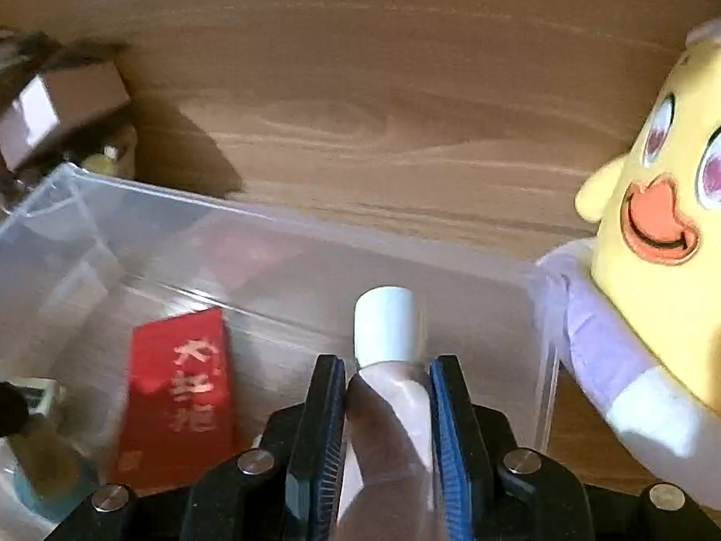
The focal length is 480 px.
[request] The red packet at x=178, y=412 stays put; if you carried the white cap at x=388, y=314 there, would you move it right or left across the image?
[reply] left
[request] Compared with the white cap at x=388, y=314, is the red packet farther from the camera or closer to it?
[reply] farther
[request] To reach the white cap at x=388, y=314, which vertical direction in the picture must the red packet travel?
[reply] up
[request] If the fingers spread to 0.04 meters, is the white cap at x=388, y=314 too wide for them? (Y/N)
[reply] N
